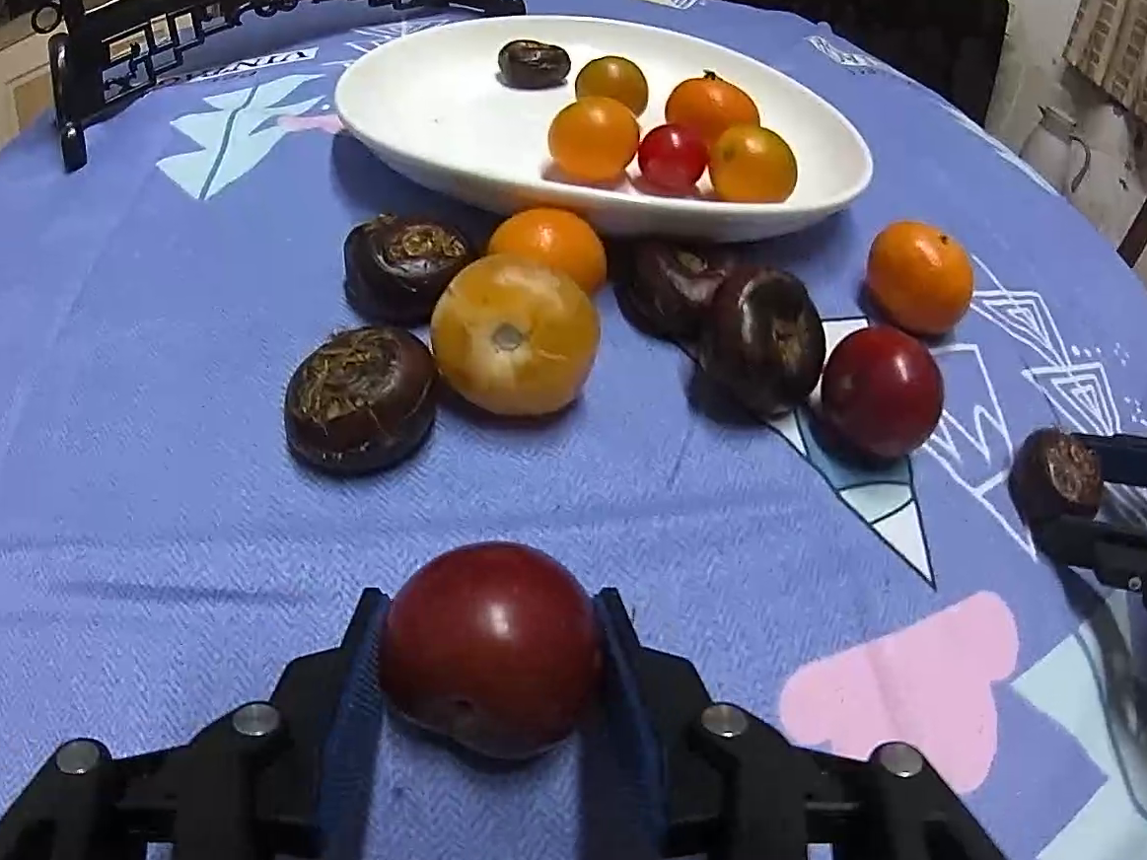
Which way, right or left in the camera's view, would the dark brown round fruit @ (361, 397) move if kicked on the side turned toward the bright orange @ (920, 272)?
Left.
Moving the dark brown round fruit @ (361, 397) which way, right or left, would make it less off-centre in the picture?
Right.
